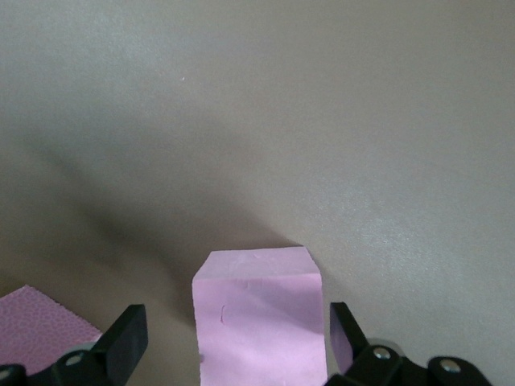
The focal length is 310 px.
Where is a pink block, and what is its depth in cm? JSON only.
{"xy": [258, 297], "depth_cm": 14.9}
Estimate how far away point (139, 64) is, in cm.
19.8
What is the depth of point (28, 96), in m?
0.199
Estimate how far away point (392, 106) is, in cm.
20.0
